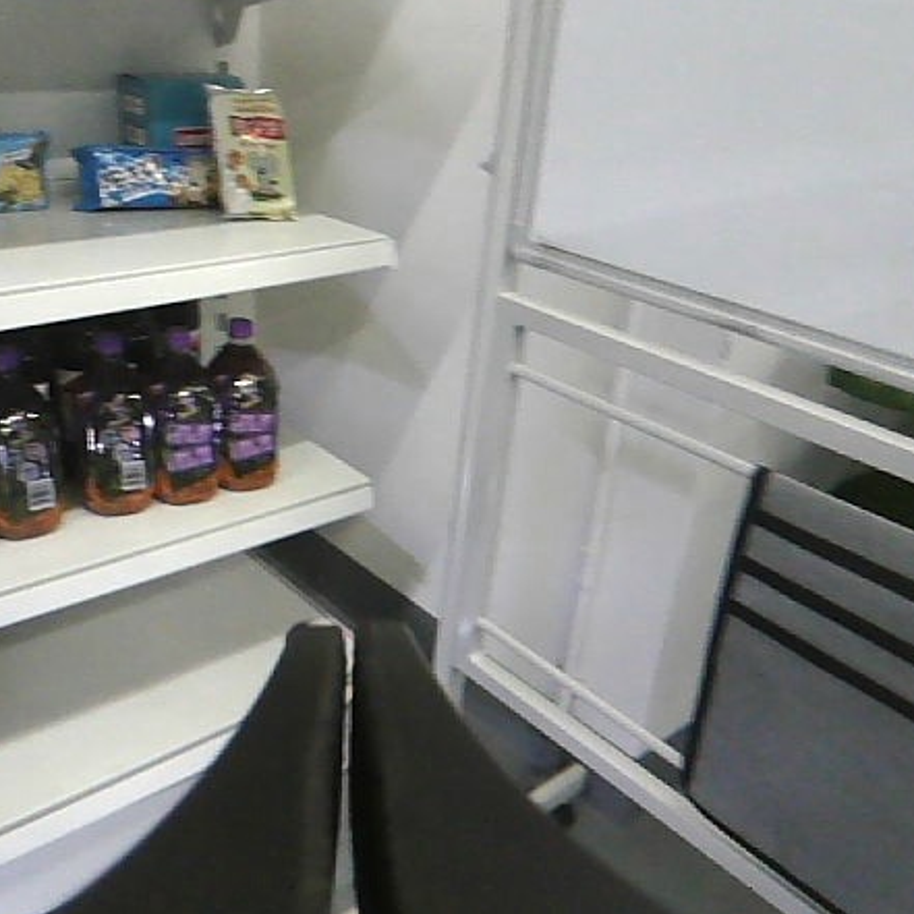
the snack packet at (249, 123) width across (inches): 3.4
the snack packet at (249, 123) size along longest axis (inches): 5.8
